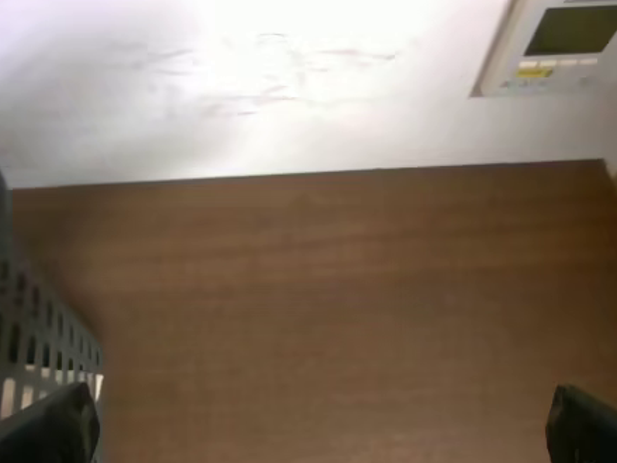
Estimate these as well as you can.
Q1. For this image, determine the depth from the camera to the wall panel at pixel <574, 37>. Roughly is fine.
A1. 41 centimetres

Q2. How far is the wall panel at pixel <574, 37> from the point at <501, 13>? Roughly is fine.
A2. 7 centimetres

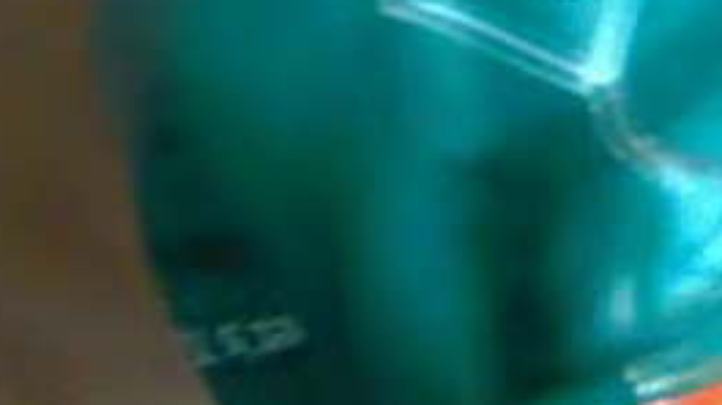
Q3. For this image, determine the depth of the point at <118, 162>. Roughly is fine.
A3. 16 centimetres

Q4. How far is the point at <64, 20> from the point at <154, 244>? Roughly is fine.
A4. 4 centimetres

